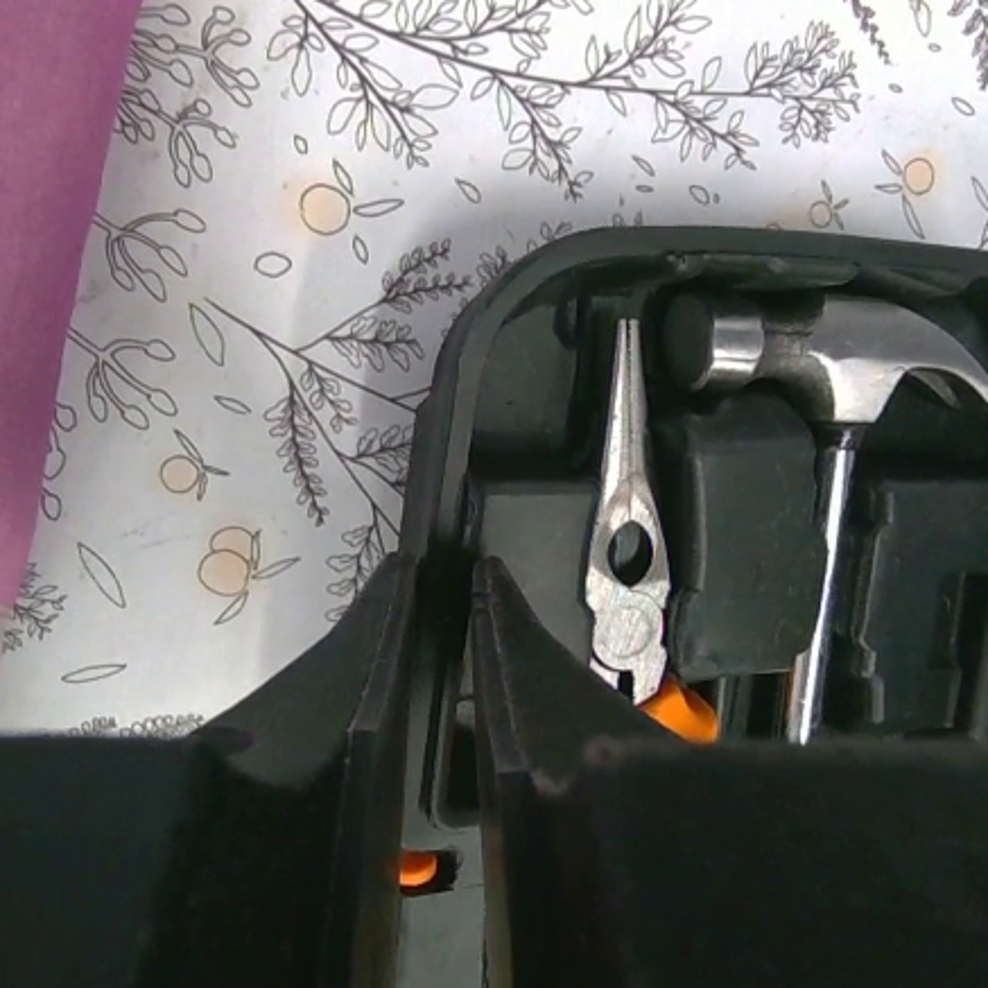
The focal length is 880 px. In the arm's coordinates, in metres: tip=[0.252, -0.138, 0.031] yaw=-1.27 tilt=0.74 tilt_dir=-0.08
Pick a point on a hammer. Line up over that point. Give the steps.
Hammer: at (844, 353)
Going straight down, the gripper lands at: (442, 578)
Offset right in the image ≈ 0.082 m
Offset up in the image ≈ 0.036 m
Image right, in the arm's axes = (cos(yaw), sin(yaw)) = (cos(-1.27), sin(-1.27)) = (0.296, -0.955)
Image up, in the arm's axes = (-sin(yaw), cos(yaw)) = (0.955, 0.296)
Move = offset right * image right + offset up * image up = 0.082 * (0.296, -0.955) + 0.036 * (0.955, 0.296) = (0.059, -0.068) m
Goal = tip + move = (0.252, -0.138) + (0.059, -0.068) = (0.311, -0.206) m
Distance to move = sqrt(0.059^2 + (-0.068)^2) = 0.090 m
Lined up before the move (within 0.02 m)? 0.090 >= 0.02, so no
